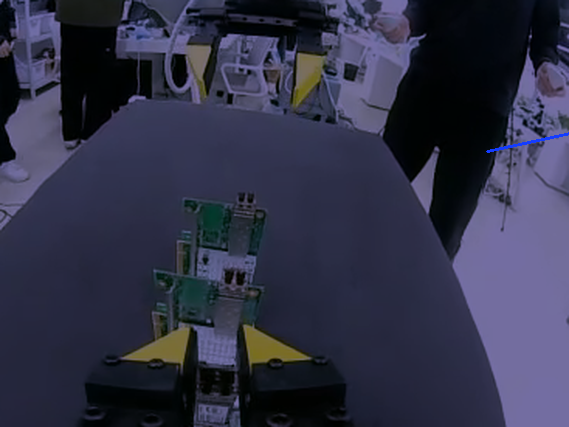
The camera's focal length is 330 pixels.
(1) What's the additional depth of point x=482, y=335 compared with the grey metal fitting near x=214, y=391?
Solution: around 121.1cm
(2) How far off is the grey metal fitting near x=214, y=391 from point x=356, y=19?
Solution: around 285.2cm
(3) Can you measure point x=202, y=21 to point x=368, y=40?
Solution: around 513.2cm
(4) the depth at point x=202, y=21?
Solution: around 24.8cm
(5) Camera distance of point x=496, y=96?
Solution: around 80.1cm
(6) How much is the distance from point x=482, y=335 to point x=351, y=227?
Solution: around 135.0cm
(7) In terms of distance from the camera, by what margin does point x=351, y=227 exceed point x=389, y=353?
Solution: around 16.9cm
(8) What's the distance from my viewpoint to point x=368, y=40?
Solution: around 450.3cm
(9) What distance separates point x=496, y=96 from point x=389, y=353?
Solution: around 87.5cm
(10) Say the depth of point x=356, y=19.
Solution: around 233.6cm
